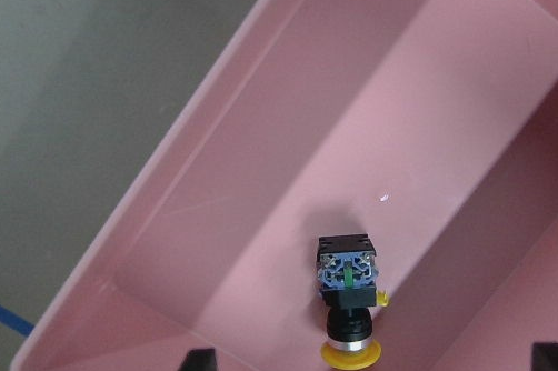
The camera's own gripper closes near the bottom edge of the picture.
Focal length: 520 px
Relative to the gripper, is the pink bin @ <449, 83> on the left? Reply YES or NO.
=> NO.
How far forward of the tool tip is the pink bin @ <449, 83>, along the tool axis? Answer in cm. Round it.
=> 17 centimeters.
